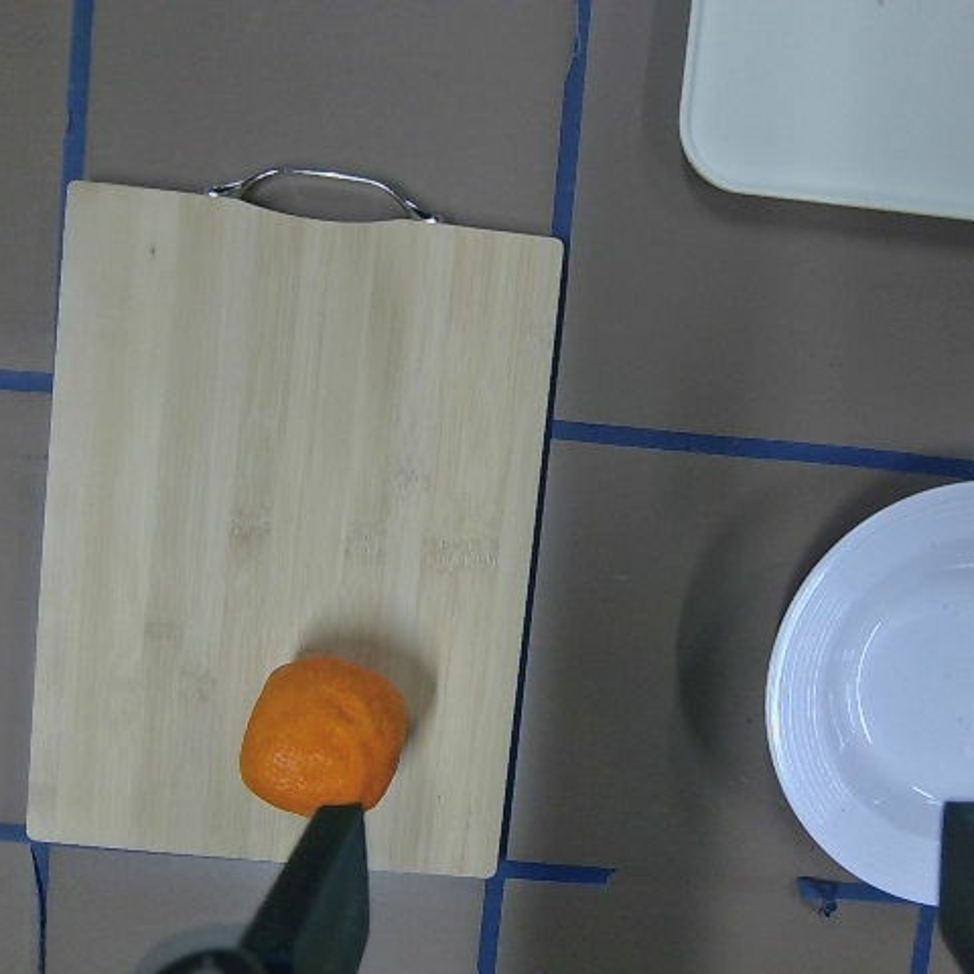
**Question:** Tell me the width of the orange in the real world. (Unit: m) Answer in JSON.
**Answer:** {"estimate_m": 0.069}

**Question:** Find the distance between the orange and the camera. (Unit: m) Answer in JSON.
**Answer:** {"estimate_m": 0.425}

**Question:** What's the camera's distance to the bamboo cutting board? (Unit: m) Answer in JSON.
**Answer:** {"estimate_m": 0.472}

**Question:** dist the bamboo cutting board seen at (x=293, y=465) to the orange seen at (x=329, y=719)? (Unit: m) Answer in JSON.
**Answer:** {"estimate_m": 0.129}

